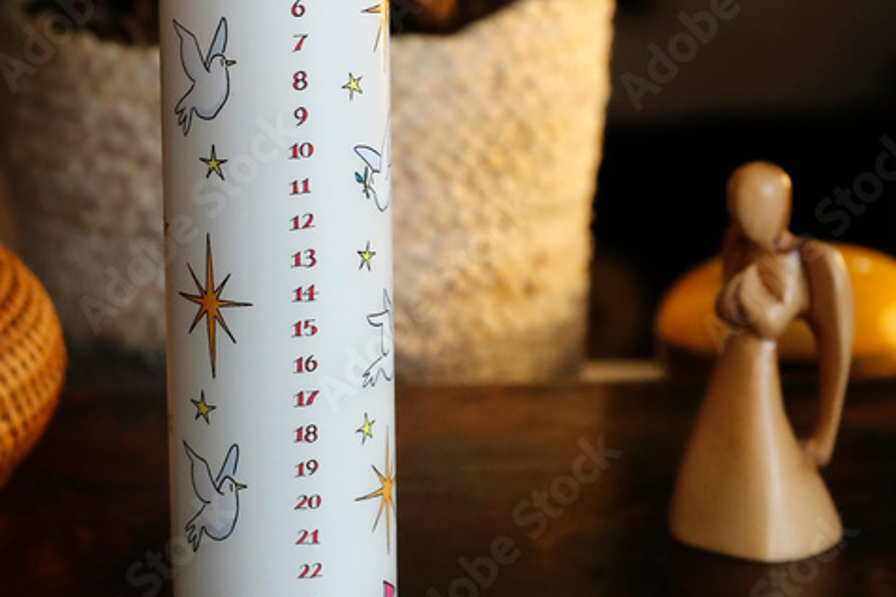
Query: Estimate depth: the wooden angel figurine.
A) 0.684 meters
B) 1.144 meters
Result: A) 0.684 meters
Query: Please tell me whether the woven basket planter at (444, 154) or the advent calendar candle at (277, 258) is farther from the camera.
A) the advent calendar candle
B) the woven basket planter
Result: B) the woven basket planter
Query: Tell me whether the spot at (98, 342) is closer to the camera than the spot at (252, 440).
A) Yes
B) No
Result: B) No
